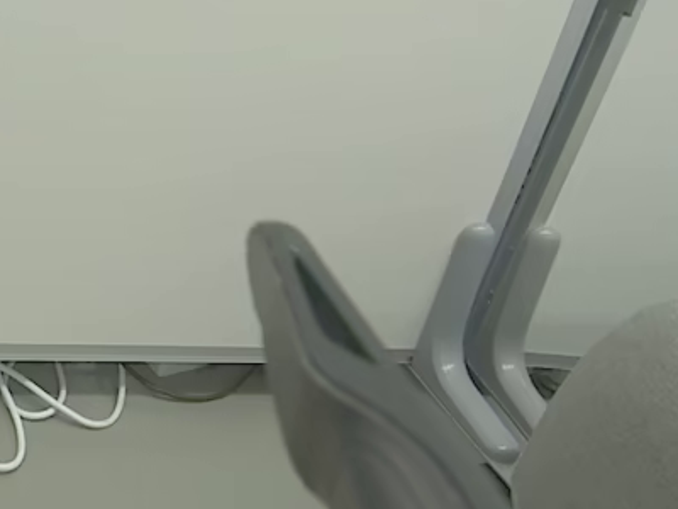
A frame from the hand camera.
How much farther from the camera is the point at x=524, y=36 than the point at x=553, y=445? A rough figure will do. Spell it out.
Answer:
one hundred seven millimetres
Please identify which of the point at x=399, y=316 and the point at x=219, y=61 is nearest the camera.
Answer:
the point at x=219, y=61
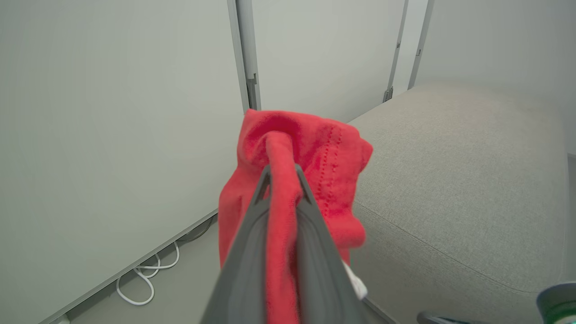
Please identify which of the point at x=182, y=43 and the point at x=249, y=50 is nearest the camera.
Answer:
the point at x=182, y=43
